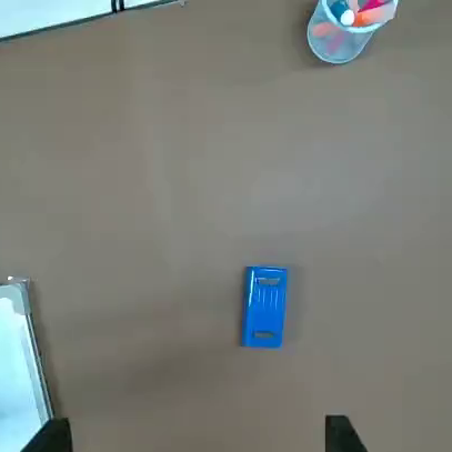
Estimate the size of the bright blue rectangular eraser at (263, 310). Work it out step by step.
Actual size: about 10.7 cm
Edges: (262, 346), (266, 266)
Size in the image = sqrt((266 - 262)^2 + (346 - 266)^2) = 80 px
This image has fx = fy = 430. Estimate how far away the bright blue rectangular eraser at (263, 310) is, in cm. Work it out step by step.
Distance = focal length * actual size / size in the image = 430 * 10.7 / 80 = 57.5 cm
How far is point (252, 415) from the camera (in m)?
0.62
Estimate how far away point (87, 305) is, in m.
0.61
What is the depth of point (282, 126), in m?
0.58
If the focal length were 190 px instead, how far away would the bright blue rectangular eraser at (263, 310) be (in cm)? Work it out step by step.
Distance = focal length * actual size / size in the image = 190 * 10.7 / 80 = 25.4 cm
